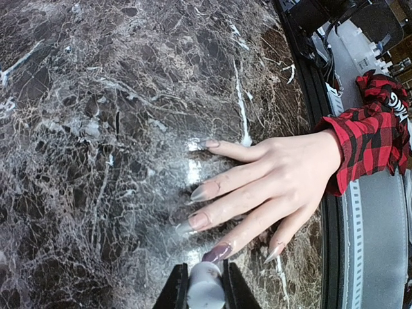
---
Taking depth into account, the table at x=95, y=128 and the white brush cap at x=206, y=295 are 127 millimetres apart.
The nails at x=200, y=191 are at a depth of 130 millimetres.
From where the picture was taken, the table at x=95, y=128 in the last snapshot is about 143 millimetres away.
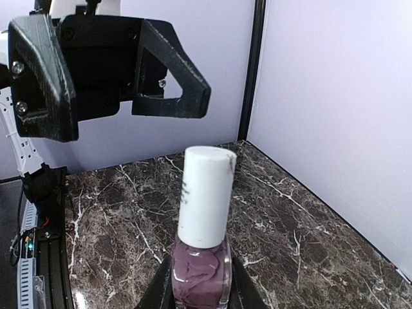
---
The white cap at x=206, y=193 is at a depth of 62 millimetres.
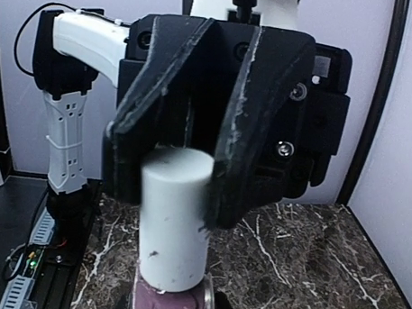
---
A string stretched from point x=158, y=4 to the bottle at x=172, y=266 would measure 661 millimetres.
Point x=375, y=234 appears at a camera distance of 754 millimetres.
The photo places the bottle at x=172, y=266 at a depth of 66 millimetres.
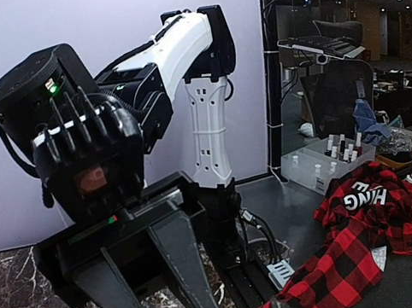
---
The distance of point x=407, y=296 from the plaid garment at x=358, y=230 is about 158 millimetres.
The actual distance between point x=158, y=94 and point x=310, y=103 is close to 1296 millimetres.
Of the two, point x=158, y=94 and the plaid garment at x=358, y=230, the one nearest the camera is point x=158, y=94.
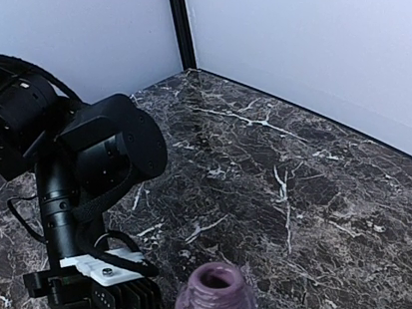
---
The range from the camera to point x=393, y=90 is 509 millimetres.
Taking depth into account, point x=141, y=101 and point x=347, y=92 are 467 millimetres apart.
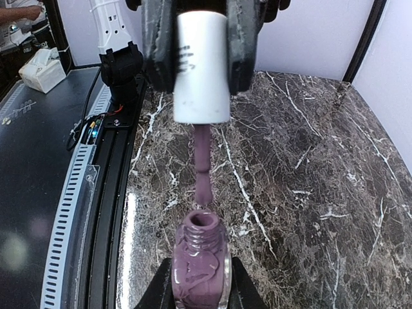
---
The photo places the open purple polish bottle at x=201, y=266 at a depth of 65 millimetres.
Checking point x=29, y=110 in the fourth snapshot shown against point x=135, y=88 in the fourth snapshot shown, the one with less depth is point x=29, y=110 in the fourth snapshot shown.
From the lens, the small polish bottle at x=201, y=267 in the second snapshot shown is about 66 millimetres away.
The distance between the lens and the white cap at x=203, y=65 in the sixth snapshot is 50 millimetres.
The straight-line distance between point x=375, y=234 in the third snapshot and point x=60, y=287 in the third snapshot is 782 millimetres.
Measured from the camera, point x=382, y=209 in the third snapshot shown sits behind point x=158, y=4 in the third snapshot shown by 126 millimetres.
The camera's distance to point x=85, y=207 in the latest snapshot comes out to 337 millimetres.
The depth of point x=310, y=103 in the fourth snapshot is 1409 millimetres.
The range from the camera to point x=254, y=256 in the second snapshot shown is 446 millimetres.
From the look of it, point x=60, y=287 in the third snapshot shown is 488 millimetres from the camera.
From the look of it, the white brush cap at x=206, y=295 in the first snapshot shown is 65 millimetres from the camera.
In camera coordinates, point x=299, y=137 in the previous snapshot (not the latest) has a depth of 590 millimetres.
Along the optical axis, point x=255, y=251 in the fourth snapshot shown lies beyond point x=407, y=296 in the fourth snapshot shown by 179 millimetres.
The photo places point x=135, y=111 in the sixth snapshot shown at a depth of 480 millimetres.
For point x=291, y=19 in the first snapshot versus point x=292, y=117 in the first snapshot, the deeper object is point x=291, y=19 in the first snapshot.
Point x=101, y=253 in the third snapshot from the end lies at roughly 131 millimetres from the camera.
